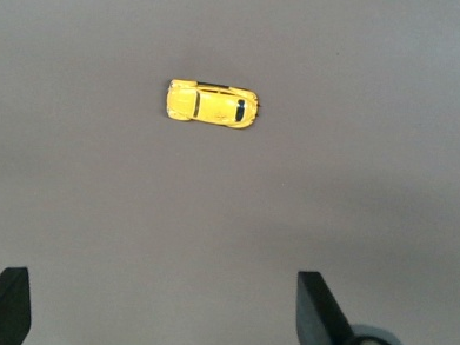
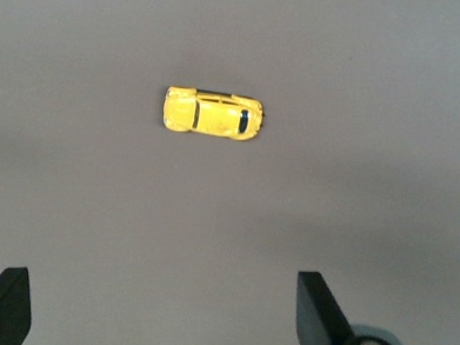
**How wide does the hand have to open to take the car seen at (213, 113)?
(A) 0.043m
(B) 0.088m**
(A) 0.043m

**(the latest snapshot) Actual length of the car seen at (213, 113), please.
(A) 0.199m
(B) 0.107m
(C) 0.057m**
(B) 0.107m

